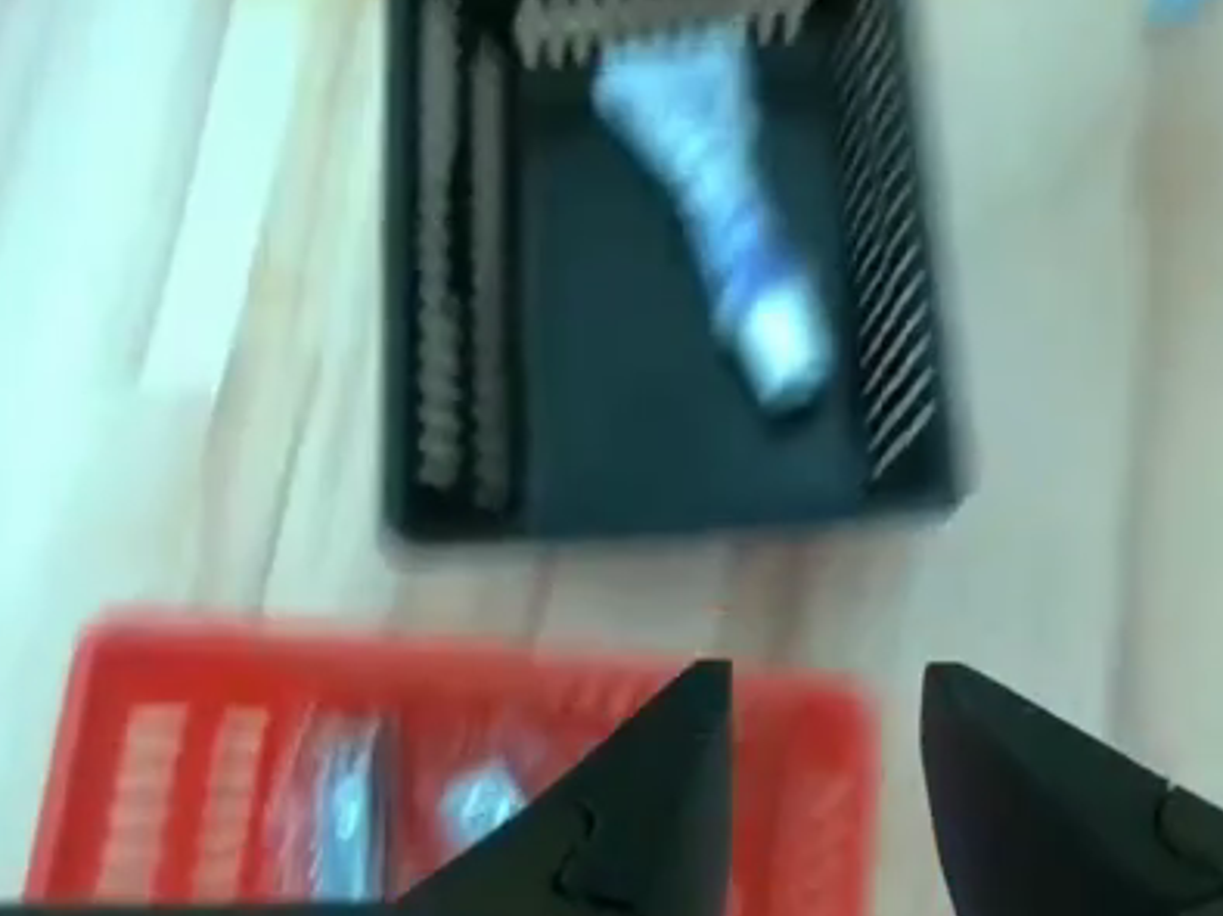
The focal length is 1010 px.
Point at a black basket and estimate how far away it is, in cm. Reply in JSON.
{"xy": [578, 426], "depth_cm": 24.8}
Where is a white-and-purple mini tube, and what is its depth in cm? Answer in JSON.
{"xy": [675, 82], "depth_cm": 25.1}
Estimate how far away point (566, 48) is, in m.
0.260
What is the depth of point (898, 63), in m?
0.208
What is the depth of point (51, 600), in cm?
25.0
